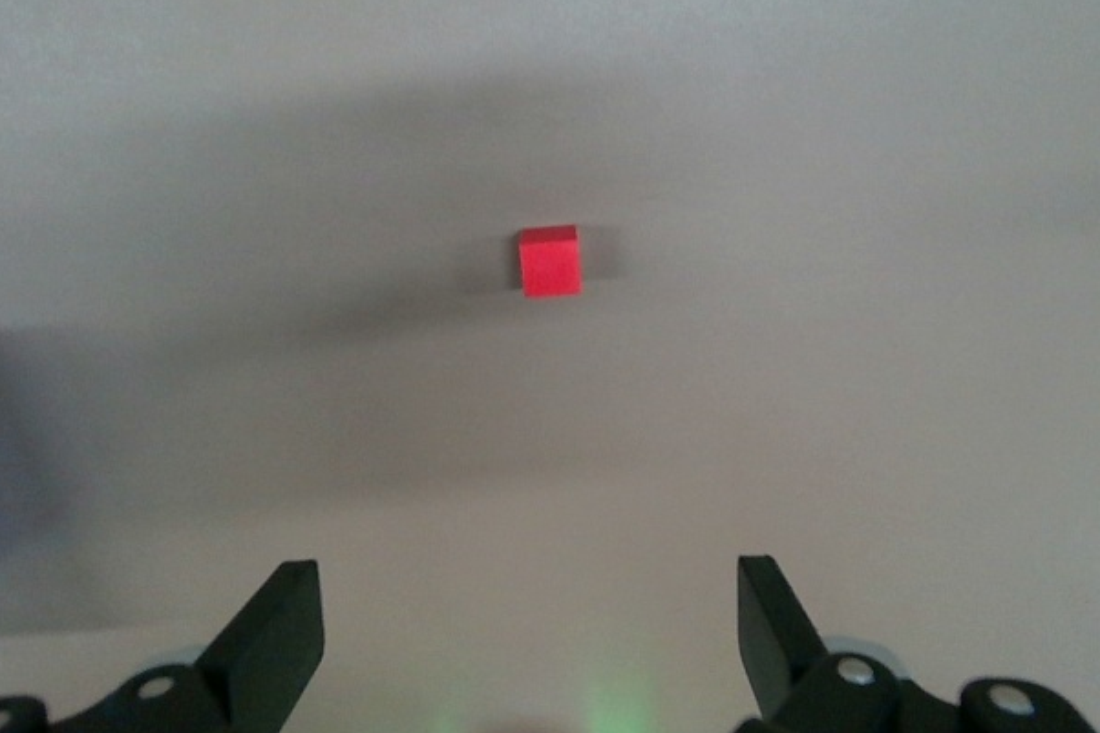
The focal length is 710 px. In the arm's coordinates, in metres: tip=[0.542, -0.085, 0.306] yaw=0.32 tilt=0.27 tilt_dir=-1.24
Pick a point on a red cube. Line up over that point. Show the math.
Red cube: at (552, 262)
Spot straight below the gripper: (553, 235)
Error right in the picture ≈ 0.000 m
Error up in the picture ≈ -0.014 m
Picture right, in the arm's axes = (cos(yaw), sin(yaw)) = (cos(0.32), sin(0.32)) = (0.949, 0.315)
Picture up, in the arm's axes = (-sin(yaw), cos(yaw)) = (-0.315, 0.949)
Move = error right × picture right + error up × picture up = 0.000 × (0.949, 0.315) + (-0.014) × (-0.315, 0.949) = (0.004, -0.013) m
New position = tip + move = (0.542, -0.085) + (0.004, -0.013) = (0.546, -0.098) m
Distance to move = √(0.004² + (-0.013)²) = 0.014 m
Lined up to begin with (within 0.02 m)? 0.014 < 0.02, so yes
